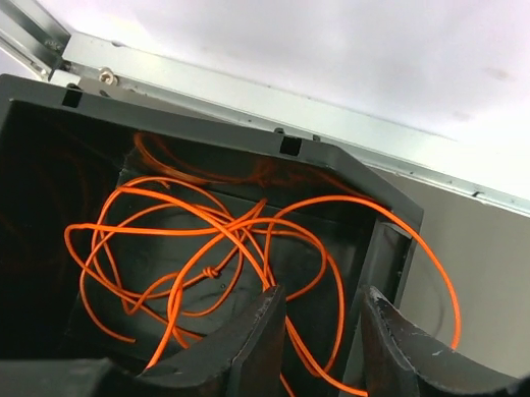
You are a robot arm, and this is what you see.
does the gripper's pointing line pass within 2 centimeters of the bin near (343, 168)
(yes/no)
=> No
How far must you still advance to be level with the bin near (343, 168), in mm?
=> 34 millimeters
